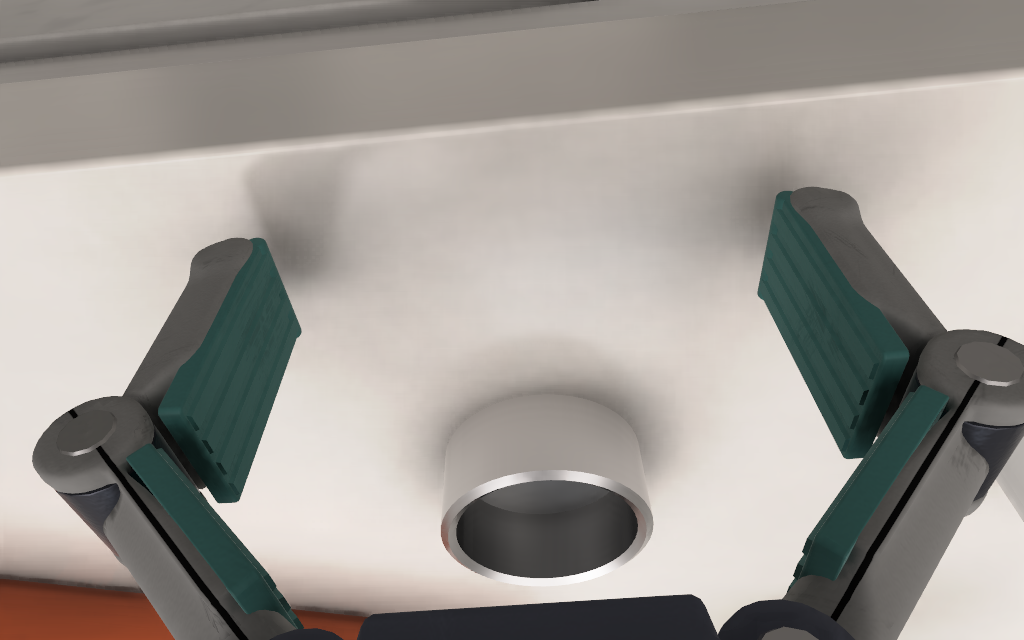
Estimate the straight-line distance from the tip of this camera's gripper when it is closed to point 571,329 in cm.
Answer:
3.3

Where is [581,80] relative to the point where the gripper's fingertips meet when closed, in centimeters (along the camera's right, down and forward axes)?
(1.2, -3.7, 0.2)

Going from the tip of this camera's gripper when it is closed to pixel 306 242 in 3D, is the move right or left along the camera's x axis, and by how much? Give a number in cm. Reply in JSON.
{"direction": "left", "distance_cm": 4.6}

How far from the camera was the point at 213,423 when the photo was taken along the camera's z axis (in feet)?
0.344

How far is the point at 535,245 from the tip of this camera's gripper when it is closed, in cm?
1.2

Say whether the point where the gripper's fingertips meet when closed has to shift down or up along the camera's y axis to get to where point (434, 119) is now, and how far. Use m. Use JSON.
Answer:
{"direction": "up", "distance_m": 0.027}

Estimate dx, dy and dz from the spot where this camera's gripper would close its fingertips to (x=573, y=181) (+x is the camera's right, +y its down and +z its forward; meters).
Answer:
(0.010, -0.016, 0.000)

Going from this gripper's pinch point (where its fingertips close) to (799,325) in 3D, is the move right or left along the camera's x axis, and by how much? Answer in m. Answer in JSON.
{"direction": "right", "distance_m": 0.049}

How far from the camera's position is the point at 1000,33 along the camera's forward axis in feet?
0.444

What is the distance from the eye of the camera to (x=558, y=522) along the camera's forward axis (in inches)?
8.16

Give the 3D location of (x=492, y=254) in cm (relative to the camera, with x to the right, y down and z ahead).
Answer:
(-0.4, -1.4, 14.7)

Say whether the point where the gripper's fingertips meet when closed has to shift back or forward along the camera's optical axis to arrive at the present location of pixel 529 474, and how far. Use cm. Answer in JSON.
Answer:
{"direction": "forward", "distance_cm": 2.4}

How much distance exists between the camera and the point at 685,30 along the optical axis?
153 mm

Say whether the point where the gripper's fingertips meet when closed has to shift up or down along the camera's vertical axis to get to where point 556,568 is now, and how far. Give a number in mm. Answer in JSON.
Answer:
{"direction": "down", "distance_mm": 84}

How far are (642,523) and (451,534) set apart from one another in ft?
0.163

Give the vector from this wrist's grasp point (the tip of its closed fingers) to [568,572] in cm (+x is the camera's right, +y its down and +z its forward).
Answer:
(1.4, 8.4, 5.9)

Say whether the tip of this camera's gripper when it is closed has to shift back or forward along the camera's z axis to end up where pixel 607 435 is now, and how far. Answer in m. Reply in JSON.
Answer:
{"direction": "forward", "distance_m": 0.038}

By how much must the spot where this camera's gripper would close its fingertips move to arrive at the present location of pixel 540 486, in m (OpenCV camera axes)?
(0.007, 0.061, 0.064)

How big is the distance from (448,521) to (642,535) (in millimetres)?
51

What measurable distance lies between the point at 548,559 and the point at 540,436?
0.052 meters
